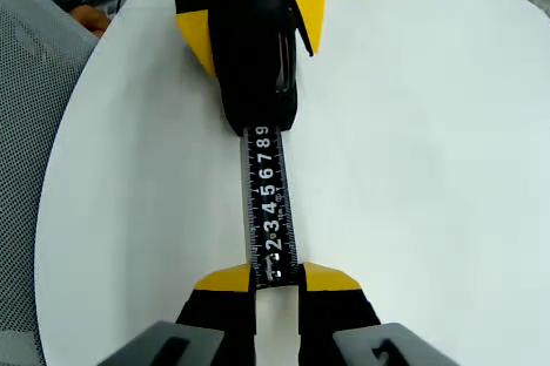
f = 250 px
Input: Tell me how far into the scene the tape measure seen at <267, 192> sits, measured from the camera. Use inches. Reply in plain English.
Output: From the lens, the tape measure seen at <267, 192> is about 5.3 in away.
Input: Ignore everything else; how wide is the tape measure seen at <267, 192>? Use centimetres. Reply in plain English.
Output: A grasp on the tape measure seen at <267, 192> requires a jaw opening of about 2.3 cm.
